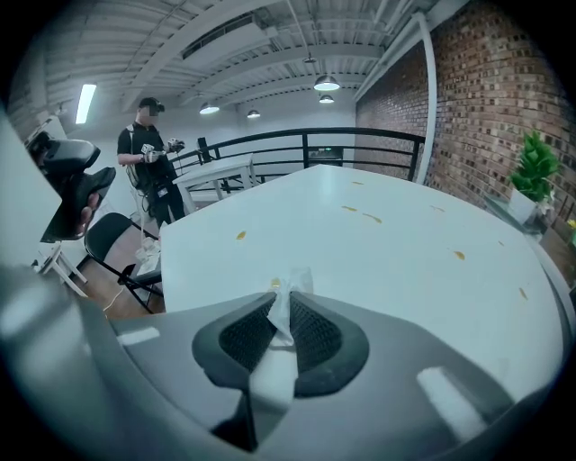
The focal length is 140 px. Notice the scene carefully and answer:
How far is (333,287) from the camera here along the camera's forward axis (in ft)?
0.377

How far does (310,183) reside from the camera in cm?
35.0

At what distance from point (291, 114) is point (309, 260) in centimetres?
591.7

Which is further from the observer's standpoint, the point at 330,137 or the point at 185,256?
the point at 330,137

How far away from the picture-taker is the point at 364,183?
0.322 meters

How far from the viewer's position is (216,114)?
3.905m

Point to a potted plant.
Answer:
(533, 171)

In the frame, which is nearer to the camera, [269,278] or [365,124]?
[269,278]

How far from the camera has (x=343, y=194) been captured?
276 millimetres

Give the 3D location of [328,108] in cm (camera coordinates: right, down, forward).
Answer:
(158.0, -429.3, 409.4)

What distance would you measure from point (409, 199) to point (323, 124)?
5.789 meters

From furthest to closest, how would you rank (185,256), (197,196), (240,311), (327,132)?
(197,196)
(327,132)
(185,256)
(240,311)

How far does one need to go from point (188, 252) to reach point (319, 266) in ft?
0.604

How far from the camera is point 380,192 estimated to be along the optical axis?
0.270 meters

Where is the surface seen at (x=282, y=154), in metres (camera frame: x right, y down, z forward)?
(-0.157, -2.659, 4.979)

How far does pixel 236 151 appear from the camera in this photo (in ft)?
15.748

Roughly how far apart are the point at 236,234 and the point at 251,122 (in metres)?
6.229

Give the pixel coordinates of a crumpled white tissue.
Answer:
[286,302]

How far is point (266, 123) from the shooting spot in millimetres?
4657

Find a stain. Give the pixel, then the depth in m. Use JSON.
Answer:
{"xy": [240, 237], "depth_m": 0.193}
